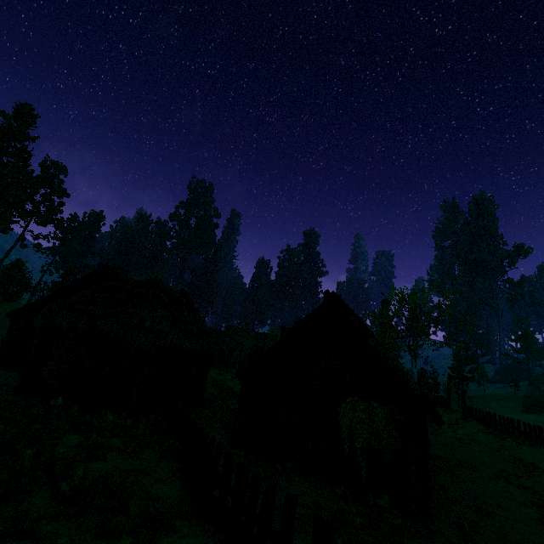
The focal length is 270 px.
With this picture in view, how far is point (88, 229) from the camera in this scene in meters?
75.1

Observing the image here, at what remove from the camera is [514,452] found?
17.8 meters

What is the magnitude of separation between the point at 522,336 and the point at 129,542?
90.5m

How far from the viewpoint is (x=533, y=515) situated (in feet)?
37.1

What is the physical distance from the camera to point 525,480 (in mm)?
15125

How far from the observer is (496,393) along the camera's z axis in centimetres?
5631

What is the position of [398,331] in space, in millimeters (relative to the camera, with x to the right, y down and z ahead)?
(17692, 8280, 38125)

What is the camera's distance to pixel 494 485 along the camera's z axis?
1414cm

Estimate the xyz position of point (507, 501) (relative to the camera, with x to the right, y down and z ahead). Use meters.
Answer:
(10.61, 10.38, 12.28)

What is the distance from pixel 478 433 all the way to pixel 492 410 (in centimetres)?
2583

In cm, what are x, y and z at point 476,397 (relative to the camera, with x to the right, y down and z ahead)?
(4148, 2544, 5519)

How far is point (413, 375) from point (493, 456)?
64.8 ft

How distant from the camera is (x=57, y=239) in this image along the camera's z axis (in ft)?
216

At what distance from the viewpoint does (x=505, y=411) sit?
38969mm

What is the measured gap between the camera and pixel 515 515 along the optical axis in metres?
11.0

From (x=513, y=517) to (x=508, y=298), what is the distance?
9125cm
